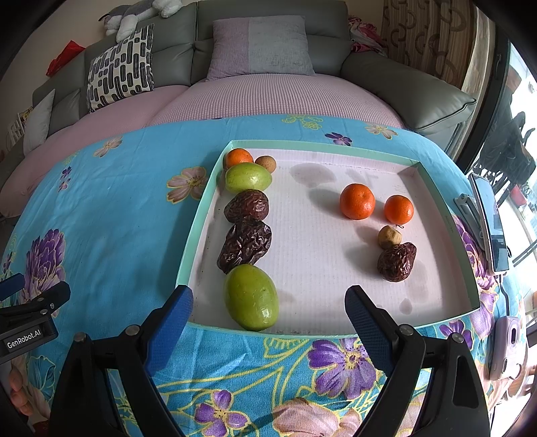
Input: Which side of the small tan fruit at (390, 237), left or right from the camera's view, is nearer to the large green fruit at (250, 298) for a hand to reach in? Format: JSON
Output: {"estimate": "left"}
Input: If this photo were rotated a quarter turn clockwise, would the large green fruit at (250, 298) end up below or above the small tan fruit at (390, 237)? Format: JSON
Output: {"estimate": "above"}
